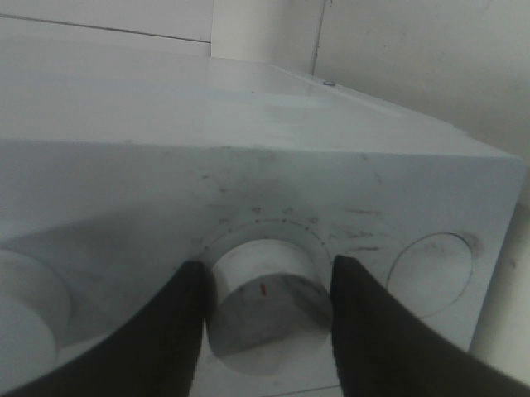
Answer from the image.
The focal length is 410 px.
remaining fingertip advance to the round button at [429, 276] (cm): 2.5
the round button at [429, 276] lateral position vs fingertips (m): right by 0.059
